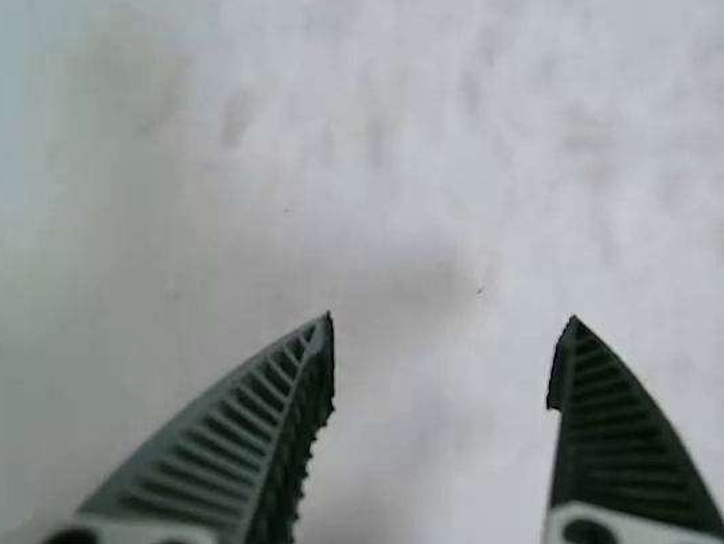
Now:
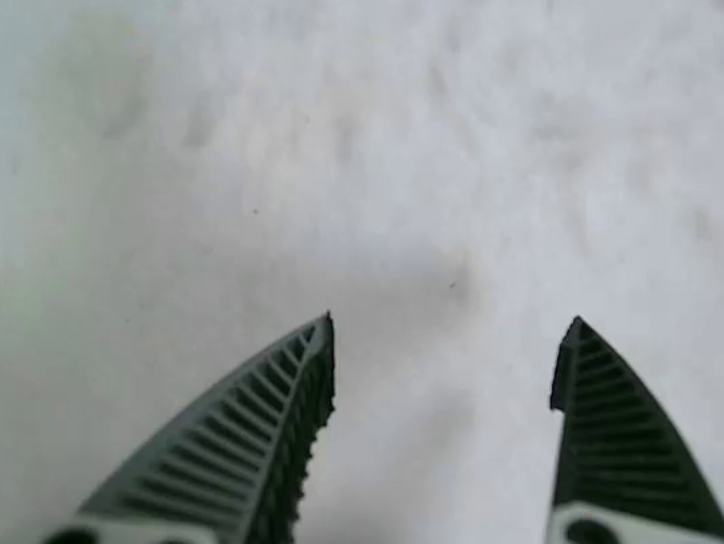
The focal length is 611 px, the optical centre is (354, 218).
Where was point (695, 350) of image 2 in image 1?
[716, 364]
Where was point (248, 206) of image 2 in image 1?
[278, 205]
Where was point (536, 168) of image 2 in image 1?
[565, 179]
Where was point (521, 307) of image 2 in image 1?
[545, 315]
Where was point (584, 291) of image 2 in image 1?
[609, 302]
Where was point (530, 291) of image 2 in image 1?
[555, 299]
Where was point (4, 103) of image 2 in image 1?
[42, 94]
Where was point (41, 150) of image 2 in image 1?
[76, 141]
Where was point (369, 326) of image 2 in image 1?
[394, 327]
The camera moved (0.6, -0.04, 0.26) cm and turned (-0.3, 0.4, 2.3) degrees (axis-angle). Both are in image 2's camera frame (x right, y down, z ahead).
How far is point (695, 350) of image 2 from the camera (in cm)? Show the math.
Same point in image 1: (716, 364)
Lens distortion: small
With the camera's turn undone = (716, 364) rotated by (0.3, -0.4, -2.3) degrees = (715, 346)
Parallax in x = 715 - 695 = 20 px
Pixels from centre = 715 - 354 = 361 px
Depth = (focal length * move right - pixels from centre * move ahead) / parallax = (611 * 0.6 - 361 * 0.26) / 20 = (366.6 - 93.86) / 20 = 272.74 / 20 = 13.6 cm
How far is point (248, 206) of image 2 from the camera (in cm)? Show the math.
Same point in image 1: (278, 205)
Lens distortion: small
With the camera's turn undone = (278, 205) rotated by (0.3, -0.4, -2.3) degrees = (273, 205)
Parallax in x = 273 - 248 = 25 px
Pixels from centre = 273 - 354 = -81 px
Depth = (focal length * move right - pixels from centre * move ahead) / parallax = (611 * 0.6 - (-81) * 0.26) / 25 = (366.6 - (-21.06)) / 25 = 387.66 / 25 = 15.5 cm
